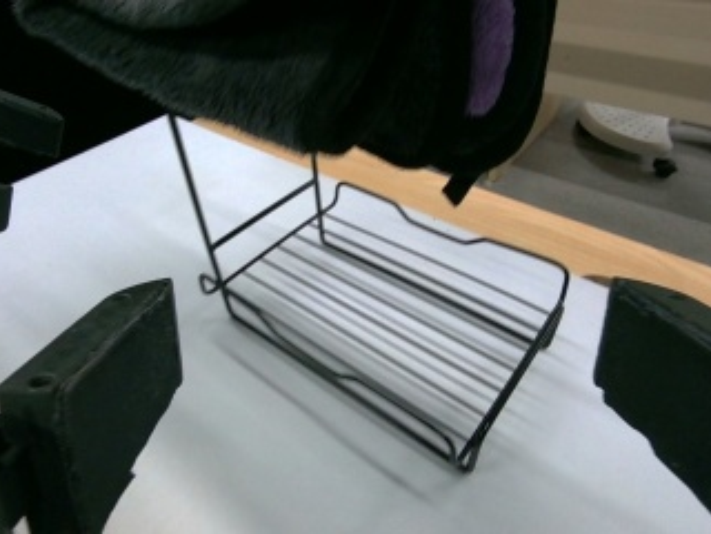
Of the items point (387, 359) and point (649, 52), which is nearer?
point (387, 359)

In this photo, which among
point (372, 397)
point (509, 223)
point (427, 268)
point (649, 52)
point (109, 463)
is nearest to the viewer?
point (109, 463)

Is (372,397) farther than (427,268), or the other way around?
(427,268)

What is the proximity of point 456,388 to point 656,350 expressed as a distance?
0.232 metres

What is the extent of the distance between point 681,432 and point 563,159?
179.5 centimetres

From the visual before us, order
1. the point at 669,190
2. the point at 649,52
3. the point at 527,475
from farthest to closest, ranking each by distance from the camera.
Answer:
the point at 669,190
the point at 649,52
the point at 527,475

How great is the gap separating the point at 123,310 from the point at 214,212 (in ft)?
1.312

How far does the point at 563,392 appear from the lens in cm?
29.9

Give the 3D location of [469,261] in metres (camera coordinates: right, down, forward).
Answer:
(0.092, -0.005, 0.392)

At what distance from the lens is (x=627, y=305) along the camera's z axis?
0.281 feet

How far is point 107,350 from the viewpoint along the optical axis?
2.63 inches

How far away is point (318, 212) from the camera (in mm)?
390

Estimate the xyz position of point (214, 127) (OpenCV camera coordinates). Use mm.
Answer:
(-176, -173, 597)

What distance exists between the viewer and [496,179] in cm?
161.5

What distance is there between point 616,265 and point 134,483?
389 mm

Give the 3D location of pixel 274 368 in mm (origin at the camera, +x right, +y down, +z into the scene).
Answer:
(-54, 67, 320)

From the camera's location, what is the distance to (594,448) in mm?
271

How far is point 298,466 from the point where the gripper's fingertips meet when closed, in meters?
0.192

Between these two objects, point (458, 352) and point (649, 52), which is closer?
point (458, 352)

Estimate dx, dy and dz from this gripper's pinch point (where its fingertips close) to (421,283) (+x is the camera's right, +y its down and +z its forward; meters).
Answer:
(0.044, 0.006, 0.262)

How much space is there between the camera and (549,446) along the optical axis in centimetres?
27.3

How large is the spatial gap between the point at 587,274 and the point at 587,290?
0.139 feet

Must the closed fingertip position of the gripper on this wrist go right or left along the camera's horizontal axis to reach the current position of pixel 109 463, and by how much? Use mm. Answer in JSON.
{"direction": "left", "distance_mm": 41}

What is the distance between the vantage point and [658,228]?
138.6 cm

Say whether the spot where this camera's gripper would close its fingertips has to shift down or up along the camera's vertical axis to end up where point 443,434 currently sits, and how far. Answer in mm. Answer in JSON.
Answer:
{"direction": "down", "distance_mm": 89}

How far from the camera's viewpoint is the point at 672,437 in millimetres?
78

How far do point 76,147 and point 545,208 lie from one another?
1.475 metres
